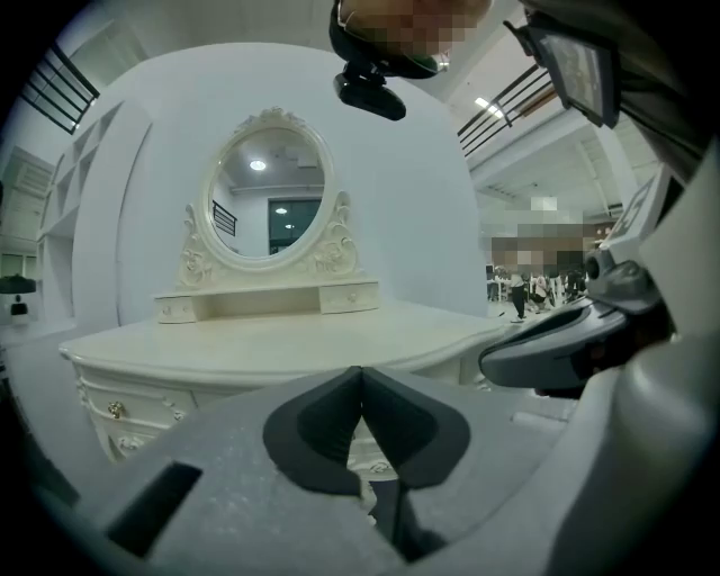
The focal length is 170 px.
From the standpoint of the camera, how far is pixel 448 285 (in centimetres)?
72.9

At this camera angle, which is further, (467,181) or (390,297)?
(467,181)

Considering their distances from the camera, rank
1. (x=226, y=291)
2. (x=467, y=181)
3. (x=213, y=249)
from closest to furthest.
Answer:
(x=226, y=291), (x=213, y=249), (x=467, y=181)

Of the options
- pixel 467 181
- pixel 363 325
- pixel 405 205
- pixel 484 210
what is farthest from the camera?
pixel 484 210

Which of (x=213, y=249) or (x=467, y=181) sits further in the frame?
(x=467, y=181)

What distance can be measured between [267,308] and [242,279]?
142 millimetres

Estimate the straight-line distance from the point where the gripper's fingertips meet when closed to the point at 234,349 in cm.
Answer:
23.5

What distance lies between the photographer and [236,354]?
200 millimetres

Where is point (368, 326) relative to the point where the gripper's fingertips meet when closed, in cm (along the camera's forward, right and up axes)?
(21.5, 0.7, -2.5)

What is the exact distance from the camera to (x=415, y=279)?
2.251 ft

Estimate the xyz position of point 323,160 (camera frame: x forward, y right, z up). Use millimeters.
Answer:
(563, -146, 491)

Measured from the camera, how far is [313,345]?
0.239 meters

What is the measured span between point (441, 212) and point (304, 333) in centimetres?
78.1

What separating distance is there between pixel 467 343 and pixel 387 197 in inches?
25.04

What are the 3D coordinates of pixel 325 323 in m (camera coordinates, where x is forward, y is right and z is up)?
(0.368, -0.078, -0.082)

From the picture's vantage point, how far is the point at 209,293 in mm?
388

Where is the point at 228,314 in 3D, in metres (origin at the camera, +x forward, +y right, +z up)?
(0.465, -0.427, -0.090)

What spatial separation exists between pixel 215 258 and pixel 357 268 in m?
0.504

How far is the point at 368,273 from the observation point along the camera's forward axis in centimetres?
63.9

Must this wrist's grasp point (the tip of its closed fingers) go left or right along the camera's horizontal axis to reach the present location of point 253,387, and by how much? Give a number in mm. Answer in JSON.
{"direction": "left", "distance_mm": 131}

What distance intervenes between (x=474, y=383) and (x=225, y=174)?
994 mm

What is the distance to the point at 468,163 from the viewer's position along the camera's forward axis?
2.356 m

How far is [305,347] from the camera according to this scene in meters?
0.234

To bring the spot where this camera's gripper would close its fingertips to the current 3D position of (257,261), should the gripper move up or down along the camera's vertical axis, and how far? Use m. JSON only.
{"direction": "up", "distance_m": 0.138}

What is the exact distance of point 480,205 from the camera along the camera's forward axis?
322.2 cm

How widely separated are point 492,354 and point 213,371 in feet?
0.934

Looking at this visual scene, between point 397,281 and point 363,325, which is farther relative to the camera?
point 397,281
